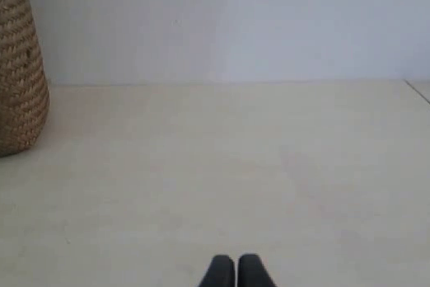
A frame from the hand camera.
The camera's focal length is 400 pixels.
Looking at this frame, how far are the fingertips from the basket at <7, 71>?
About 414 millimetres.
